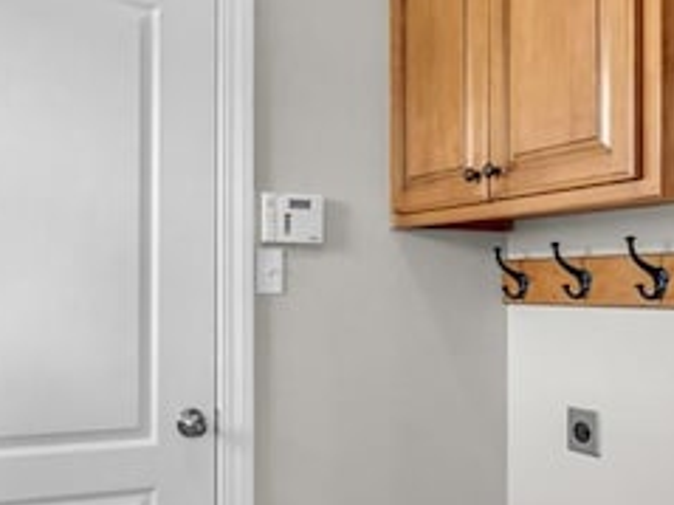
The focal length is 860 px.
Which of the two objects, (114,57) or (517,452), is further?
(517,452)

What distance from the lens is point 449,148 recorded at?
6.75ft

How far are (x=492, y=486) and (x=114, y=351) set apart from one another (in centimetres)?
113

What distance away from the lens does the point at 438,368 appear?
235cm

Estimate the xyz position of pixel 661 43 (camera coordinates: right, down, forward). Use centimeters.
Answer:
(54, -35, 149)

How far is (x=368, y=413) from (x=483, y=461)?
387 millimetres

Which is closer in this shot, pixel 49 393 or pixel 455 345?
pixel 49 393

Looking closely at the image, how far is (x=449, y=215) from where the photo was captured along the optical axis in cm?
206

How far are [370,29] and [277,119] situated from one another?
38 centimetres

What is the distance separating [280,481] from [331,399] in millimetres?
243

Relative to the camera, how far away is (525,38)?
1800 mm

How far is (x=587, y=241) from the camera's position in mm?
2145

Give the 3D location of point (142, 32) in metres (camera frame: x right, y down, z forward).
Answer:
(-0.46, -0.51, 2.02)

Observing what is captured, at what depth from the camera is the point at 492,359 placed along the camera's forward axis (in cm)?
242

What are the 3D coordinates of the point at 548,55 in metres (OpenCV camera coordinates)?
(0.41, -0.39, 1.73)

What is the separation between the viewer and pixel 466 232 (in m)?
2.39

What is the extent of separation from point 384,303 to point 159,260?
0.62 m

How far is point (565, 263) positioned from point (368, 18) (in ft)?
2.69

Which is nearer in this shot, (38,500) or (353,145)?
(38,500)

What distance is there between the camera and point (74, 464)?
6.30ft

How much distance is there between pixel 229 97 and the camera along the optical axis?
6.89ft
